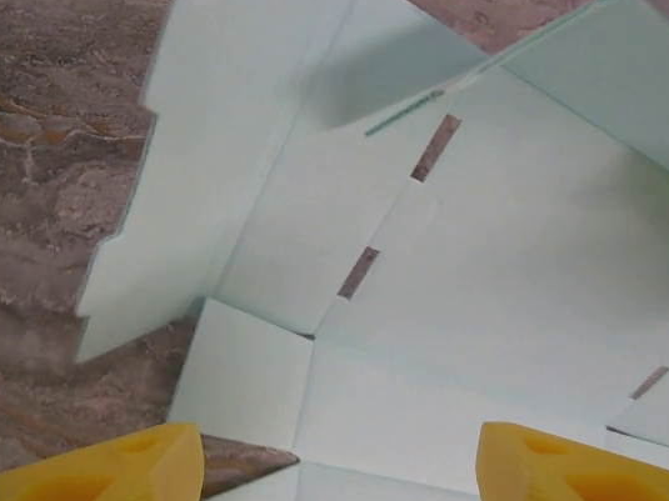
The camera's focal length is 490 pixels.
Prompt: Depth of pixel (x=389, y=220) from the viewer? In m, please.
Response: 0.147

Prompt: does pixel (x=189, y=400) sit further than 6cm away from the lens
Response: Yes.

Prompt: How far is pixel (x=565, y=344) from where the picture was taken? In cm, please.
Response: 18.5

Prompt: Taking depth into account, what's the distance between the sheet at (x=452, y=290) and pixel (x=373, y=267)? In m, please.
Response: 0.030

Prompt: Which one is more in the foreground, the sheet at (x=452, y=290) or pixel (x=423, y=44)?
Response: pixel (x=423, y=44)

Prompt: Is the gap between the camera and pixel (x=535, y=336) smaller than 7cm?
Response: No.

